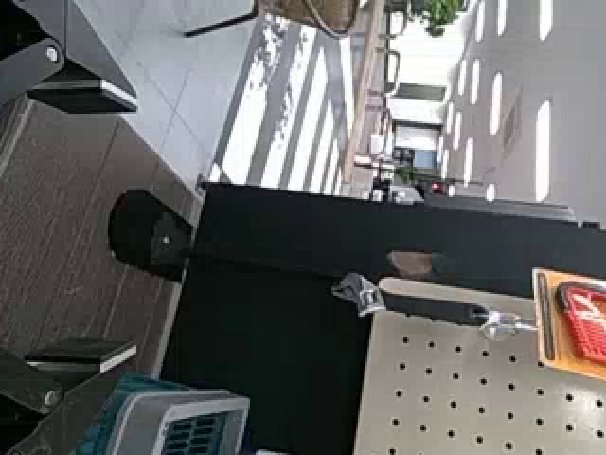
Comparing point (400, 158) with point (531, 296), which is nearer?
point (531, 296)

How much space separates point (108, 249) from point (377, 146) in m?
4.04

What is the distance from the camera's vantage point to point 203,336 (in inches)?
20.42

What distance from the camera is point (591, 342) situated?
13.66 inches

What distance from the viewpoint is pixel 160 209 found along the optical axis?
0.44m

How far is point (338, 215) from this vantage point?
1.820ft

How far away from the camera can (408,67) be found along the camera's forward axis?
413.8 cm

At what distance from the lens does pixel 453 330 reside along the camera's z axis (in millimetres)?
456

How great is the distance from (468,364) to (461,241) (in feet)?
0.50

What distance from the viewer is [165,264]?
0.47m

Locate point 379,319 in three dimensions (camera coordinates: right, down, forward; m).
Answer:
(0.089, 0.107, 0.474)

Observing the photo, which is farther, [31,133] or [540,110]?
[540,110]

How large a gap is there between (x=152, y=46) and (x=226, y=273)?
1097mm

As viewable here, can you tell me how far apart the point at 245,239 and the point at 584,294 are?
1.288ft

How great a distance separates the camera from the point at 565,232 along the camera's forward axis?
0.50 metres

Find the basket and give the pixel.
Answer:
(192, 406)

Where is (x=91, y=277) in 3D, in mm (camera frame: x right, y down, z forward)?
(-182, 43, 359)

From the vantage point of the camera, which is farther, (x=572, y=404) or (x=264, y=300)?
(x=264, y=300)
